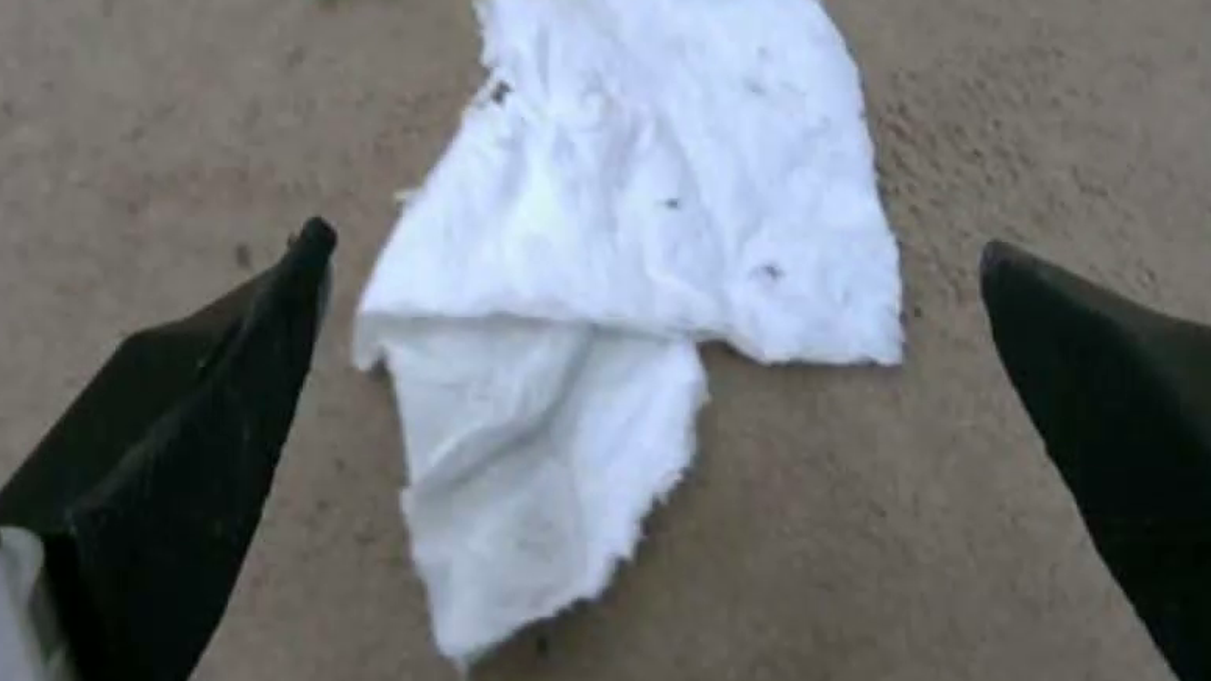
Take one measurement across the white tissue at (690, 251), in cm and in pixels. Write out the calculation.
Physical size ≈ 13.4 cm
Edge pixels: (353, 349), (879, 197)
Size in the image = √((879 − 353)² + (349 − 197)²) = 548 px
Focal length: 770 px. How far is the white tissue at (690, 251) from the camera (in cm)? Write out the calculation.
Depth = focal length × physical size ÷ size in the image = 770 × 13.4 ÷ 548 = 18.8 cm
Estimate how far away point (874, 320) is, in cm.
18.6
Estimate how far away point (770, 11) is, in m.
0.229
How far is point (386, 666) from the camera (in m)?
0.149
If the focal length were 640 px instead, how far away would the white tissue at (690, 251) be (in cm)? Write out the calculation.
Depth = focal length × physical size ÷ size in the image = 640 × 13.4 ÷ 548 = 15.6 cm
